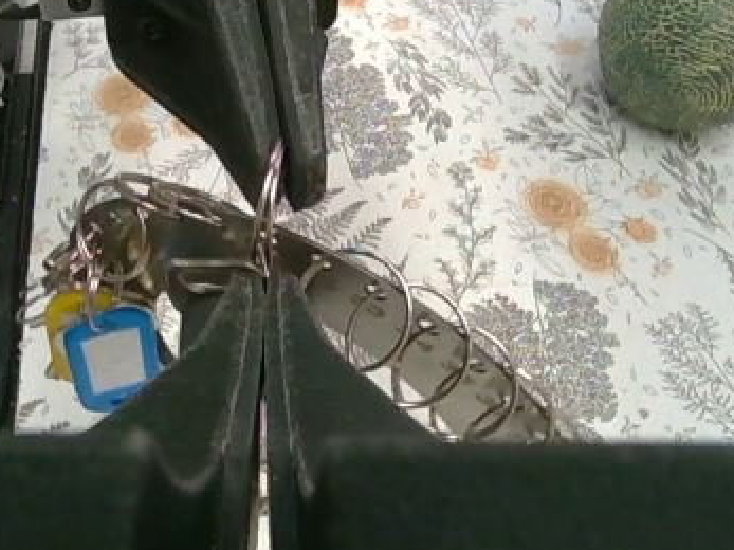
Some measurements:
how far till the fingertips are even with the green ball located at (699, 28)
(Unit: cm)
31.3 cm.
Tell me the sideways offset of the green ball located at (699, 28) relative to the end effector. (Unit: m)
It comes to 0.257 m to the right.
